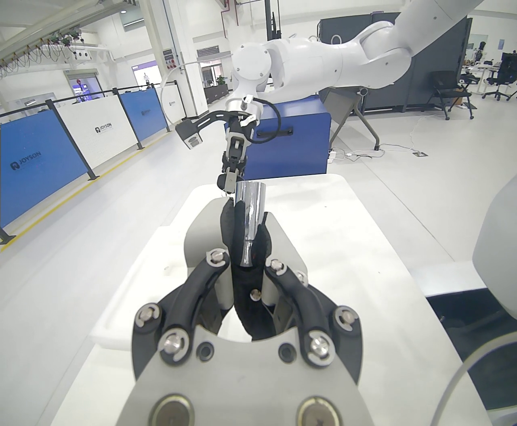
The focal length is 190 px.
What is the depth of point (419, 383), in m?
0.225
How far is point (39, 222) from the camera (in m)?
2.121
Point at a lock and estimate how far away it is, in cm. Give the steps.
Location: (249, 201)
Endpoints: (250, 180), (250, 266)
Apparent size = 266 - 180 = 86 px
True size ≈ 5.4 cm
Depth = focal length · true size / apparent size = 190 · 5.4 / 86 = 11.9 cm
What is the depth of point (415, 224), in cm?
129.7
